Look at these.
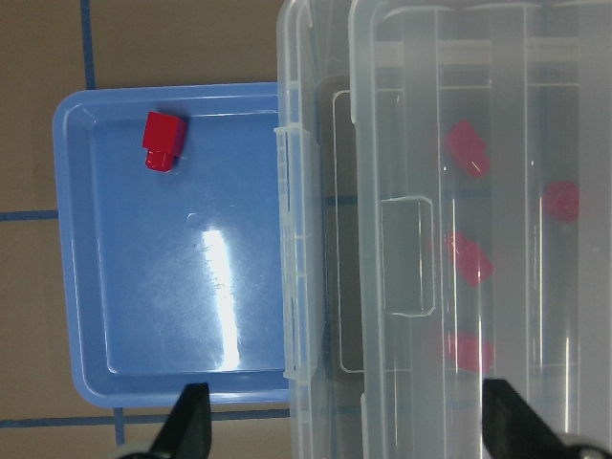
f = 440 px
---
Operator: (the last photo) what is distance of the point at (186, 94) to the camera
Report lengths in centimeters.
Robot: 45.0 cm
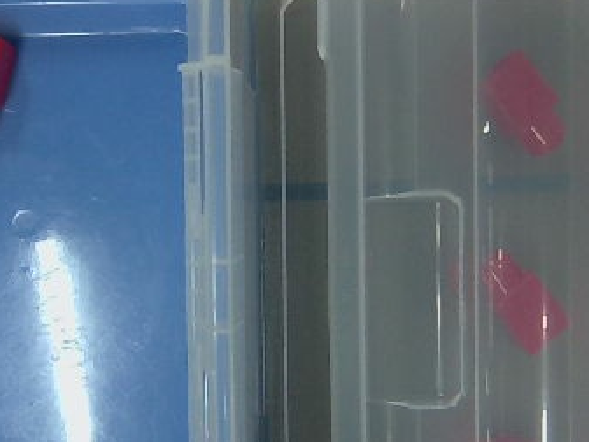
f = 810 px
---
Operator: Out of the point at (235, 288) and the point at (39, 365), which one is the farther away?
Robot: the point at (39, 365)
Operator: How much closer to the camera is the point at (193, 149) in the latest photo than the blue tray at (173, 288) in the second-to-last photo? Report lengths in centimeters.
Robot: 17.1 cm
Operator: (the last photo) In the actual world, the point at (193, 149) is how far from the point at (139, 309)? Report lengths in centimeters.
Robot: 19.3 cm
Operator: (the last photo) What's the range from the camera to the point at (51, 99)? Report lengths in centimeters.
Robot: 47.7 cm
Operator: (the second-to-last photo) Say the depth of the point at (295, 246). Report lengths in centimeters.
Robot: 31.6 cm
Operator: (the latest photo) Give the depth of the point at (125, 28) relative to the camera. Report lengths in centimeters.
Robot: 47.2 cm
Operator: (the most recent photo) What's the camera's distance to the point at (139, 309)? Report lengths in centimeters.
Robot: 48.7 cm
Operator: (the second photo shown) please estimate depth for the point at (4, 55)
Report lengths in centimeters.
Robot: 45.4 cm
